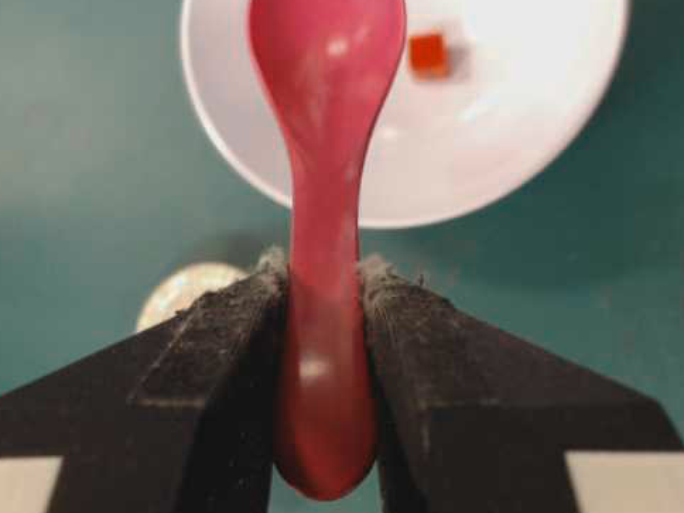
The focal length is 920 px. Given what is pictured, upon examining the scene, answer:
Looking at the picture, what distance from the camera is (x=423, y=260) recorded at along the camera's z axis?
0.371 m

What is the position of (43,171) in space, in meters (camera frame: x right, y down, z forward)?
(-0.136, -0.039, 0.416)

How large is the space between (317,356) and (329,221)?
0.026m

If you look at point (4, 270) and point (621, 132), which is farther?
point (4, 270)

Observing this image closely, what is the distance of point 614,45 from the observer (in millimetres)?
300

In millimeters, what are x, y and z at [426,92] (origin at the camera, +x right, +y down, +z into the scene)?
(34, -67, 375)

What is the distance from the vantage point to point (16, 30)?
434mm

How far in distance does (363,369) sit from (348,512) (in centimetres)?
22.6

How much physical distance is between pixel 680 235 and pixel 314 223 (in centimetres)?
23.2

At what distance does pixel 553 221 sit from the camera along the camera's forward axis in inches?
14.29

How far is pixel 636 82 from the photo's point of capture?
365 millimetres

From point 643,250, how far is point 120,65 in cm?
24.1

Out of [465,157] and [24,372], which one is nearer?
[465,157]

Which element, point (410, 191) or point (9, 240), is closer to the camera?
point (410, 191)

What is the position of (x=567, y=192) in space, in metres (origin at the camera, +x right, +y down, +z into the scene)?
(0.089, -0.025, 0.364)

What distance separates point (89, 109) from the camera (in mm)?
417

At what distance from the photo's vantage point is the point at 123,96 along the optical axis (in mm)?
415

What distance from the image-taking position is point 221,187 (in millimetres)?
396

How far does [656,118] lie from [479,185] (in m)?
0.092

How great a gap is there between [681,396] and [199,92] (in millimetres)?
210

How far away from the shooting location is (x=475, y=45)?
0.373 metres
